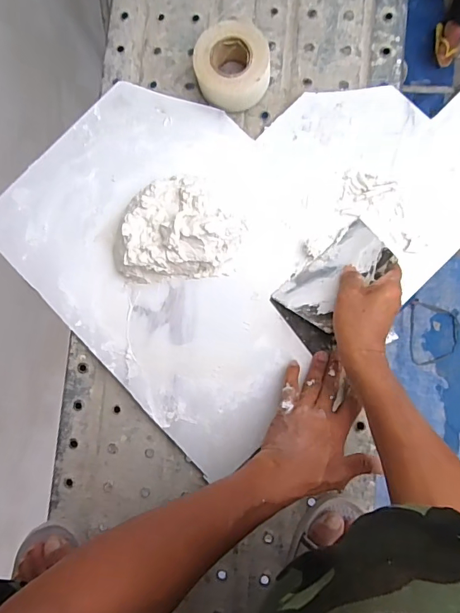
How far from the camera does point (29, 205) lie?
628 millimetres

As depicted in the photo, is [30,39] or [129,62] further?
[30,39]

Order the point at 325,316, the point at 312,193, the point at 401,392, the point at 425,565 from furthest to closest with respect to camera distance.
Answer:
the point at 312,193, the point at 325,316, the point at 401,392, the point at 425,565

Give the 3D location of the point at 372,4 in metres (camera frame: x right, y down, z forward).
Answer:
(0.209, -0.444, 0.645)

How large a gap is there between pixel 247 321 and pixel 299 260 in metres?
0.11

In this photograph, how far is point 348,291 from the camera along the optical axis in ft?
1.63

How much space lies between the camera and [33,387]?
147.0 centimetres

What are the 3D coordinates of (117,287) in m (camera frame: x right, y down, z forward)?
(-0.156, -0.026, 0.608)

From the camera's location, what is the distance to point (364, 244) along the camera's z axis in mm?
563

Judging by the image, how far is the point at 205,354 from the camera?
0.59 meters

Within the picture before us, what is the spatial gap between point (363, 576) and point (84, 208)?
1.866 ft

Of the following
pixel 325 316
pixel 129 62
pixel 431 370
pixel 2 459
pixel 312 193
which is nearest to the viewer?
pixel 325 316

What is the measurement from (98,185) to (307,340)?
368mm

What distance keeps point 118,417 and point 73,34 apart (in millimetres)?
2135

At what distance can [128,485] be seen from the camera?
0.60m

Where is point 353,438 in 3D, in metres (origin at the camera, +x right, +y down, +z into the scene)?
(0.164, 0.175, 0.583)

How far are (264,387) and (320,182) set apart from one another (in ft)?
0.95

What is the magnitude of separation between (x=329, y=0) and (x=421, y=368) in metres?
2.31

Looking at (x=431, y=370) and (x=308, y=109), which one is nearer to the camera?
(x=308, y=109)

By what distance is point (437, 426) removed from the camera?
8.365 ft

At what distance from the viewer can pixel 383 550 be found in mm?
208

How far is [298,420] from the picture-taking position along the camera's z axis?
0.50 m
